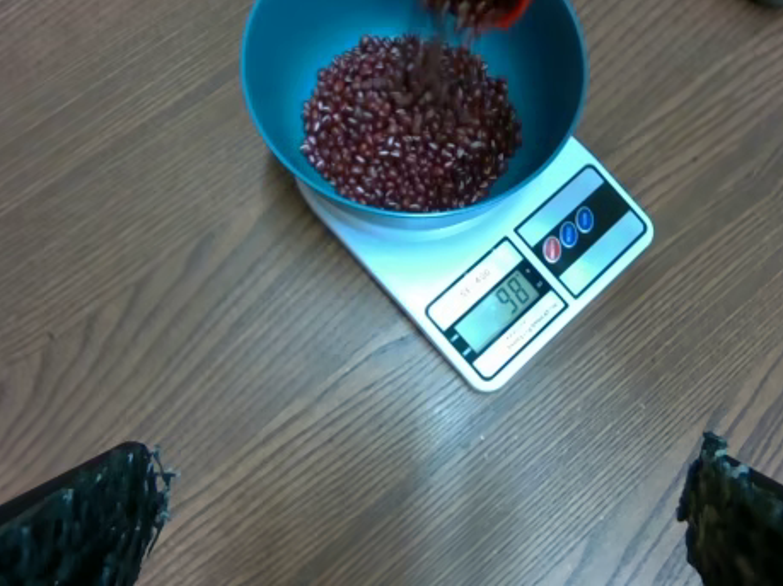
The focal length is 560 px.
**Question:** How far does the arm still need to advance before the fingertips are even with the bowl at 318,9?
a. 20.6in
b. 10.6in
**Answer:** b

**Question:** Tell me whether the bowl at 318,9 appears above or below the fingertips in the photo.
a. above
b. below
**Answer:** a

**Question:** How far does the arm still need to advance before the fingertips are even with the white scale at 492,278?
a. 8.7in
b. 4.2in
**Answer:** a

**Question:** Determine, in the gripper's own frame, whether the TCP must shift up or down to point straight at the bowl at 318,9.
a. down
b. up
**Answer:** b

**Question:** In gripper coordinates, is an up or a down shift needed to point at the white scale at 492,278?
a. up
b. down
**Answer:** b

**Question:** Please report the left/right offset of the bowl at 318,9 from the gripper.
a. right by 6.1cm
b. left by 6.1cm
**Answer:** b

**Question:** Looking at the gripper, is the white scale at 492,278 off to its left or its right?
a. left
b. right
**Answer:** b

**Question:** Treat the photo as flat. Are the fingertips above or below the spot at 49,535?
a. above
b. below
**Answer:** a

